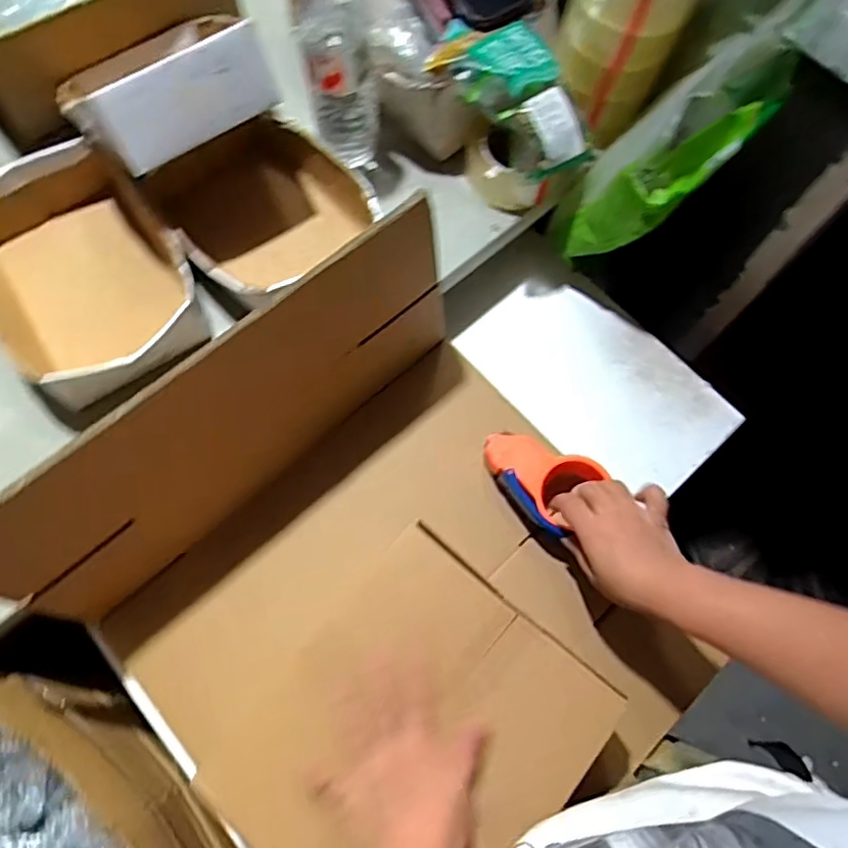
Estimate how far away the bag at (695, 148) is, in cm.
62.2
